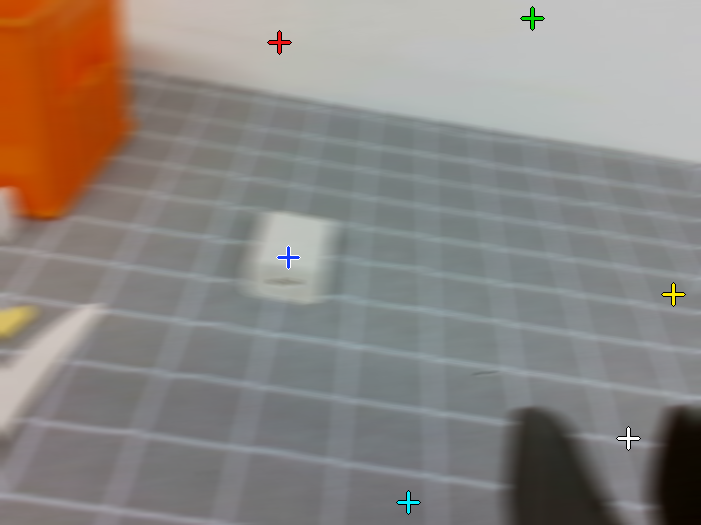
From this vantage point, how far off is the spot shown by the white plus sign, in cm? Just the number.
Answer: 36.1
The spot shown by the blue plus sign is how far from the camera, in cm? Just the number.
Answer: 39.1
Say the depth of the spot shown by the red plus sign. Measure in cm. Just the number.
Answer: 56.6
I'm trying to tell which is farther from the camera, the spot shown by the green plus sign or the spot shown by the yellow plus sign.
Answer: spot shown by the green plus sign
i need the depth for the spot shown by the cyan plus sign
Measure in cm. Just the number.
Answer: 31.7
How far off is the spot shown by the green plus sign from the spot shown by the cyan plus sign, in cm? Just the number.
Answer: 39.8
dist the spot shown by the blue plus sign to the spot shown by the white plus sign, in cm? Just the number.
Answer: 21.4
